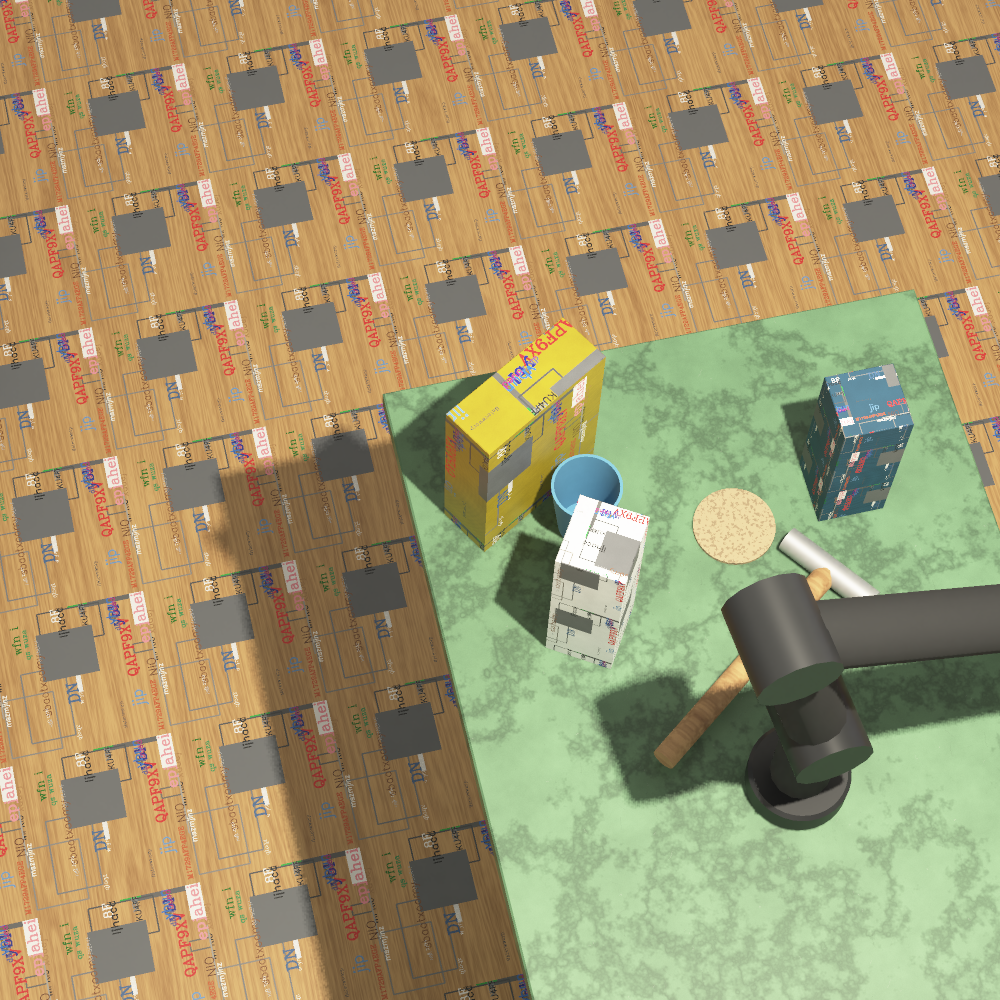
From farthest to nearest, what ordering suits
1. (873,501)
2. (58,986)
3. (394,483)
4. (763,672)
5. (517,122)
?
1. (517,122)
2. (394,483)
3. (58,986)
4. (873,501)
5. (763,672)

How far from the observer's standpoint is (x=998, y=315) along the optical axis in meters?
3.71

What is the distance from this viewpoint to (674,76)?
387.4 centimetres

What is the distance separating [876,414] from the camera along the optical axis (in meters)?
2.51

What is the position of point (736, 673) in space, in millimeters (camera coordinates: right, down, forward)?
(236, 173, 2566)

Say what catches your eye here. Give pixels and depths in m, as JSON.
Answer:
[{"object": "hammer", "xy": [735, 674], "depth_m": 2.566}, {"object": "coaster", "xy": [734, 526], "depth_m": 2.661}]

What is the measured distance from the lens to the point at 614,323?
368.5 centimetres

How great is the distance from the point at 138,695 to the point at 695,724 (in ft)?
3.63

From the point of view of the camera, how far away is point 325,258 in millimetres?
3720

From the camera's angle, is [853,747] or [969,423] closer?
[853,747]

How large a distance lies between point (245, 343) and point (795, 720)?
1563 millimetres

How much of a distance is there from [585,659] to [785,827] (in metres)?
0.26

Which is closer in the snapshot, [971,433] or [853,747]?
[853,747]

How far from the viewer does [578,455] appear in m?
2.60

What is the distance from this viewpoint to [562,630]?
8.358 ft

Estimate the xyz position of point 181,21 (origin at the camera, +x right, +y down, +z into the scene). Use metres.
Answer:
(-0.483, -0.726, 3.894)

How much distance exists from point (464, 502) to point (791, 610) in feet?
1.80

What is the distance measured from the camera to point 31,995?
3.24 metres
